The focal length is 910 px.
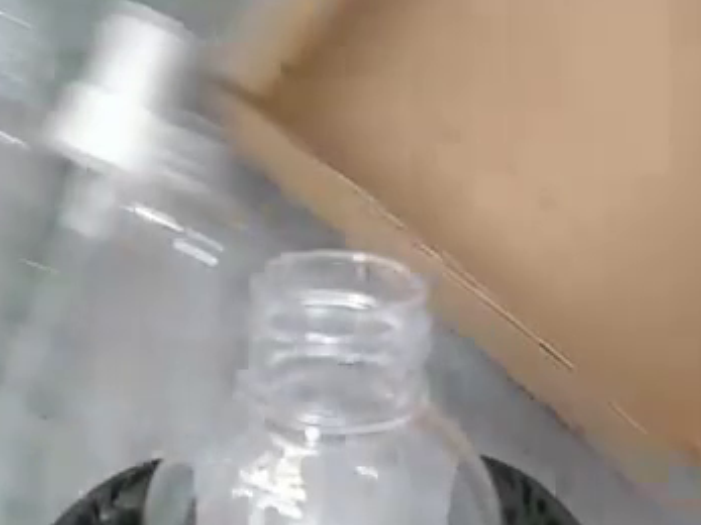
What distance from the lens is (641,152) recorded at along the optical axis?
304 mm

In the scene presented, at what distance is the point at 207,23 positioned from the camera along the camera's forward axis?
0.266 metres

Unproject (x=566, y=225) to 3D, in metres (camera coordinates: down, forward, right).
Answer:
(-0.012, 0.298, 0.071)

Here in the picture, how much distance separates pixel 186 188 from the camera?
0.856 ft

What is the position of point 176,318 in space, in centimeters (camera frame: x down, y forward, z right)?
(1.6, 25.8, -4.9)

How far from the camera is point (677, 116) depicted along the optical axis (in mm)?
306

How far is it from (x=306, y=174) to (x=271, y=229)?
2.1 centimetres

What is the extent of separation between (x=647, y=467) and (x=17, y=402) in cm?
18.2

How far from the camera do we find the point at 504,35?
30.1 cm

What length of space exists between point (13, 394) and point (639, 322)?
0.633ft

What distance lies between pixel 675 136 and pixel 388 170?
0.320 feet

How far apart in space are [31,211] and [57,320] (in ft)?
0.098

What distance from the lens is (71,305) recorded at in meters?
0.250

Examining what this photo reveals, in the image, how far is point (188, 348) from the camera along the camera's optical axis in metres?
0.258

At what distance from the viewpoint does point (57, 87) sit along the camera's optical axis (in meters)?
0.254

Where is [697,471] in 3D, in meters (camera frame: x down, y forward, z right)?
(0.064, 0.275, 0.107)

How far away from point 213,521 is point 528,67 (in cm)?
22.6

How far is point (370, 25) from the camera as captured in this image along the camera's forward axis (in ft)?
0.952
